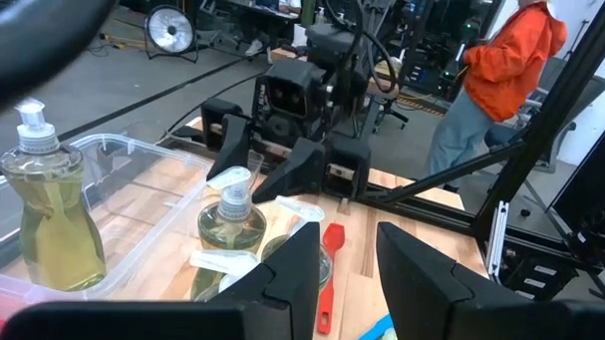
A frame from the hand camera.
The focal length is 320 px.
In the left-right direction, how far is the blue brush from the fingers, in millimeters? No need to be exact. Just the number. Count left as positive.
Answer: -66
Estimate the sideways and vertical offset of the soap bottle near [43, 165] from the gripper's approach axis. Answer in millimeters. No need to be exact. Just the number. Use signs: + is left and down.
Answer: (272, 31)
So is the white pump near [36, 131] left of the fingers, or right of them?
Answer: left
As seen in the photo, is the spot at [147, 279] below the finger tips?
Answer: Yes.
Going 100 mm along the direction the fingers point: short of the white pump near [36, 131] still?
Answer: Yes.
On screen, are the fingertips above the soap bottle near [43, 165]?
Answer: No.
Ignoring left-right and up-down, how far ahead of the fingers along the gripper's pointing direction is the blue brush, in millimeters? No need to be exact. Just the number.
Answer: 262
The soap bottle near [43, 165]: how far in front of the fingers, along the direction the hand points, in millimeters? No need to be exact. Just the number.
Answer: 190
